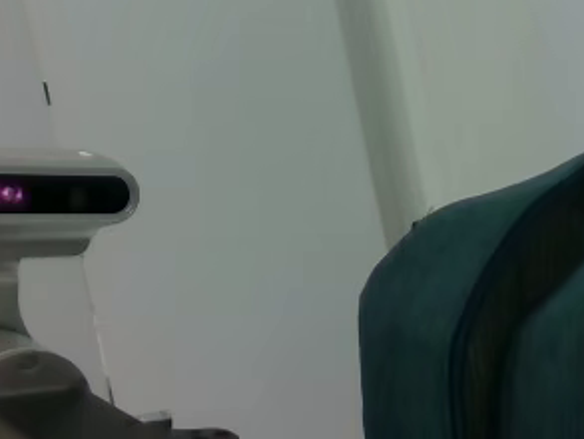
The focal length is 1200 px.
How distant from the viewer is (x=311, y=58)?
4.675 feet

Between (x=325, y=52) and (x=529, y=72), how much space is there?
437 mm

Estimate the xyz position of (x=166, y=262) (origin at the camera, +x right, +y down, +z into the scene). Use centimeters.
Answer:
(-15.0, 5.1, 147.0)

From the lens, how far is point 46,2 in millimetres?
1434

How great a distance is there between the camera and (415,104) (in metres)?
1.27

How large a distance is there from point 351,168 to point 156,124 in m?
0.24

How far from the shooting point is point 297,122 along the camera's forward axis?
56.48 inches

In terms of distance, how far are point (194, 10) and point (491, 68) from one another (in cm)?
46.7

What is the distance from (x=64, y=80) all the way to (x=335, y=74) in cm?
31.9

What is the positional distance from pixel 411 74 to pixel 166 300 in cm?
43.1

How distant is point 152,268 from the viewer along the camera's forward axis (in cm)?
147.2

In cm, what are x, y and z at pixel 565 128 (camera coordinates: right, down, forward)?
(22.6, -7.5, 98.6)

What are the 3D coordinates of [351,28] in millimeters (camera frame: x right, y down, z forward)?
(70, -225, 1417)

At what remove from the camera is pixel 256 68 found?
4.698ft

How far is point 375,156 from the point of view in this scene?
4.708 feet

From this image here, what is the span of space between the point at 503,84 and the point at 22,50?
0.63m

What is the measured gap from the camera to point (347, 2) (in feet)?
4.64

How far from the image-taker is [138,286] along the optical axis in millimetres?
1476
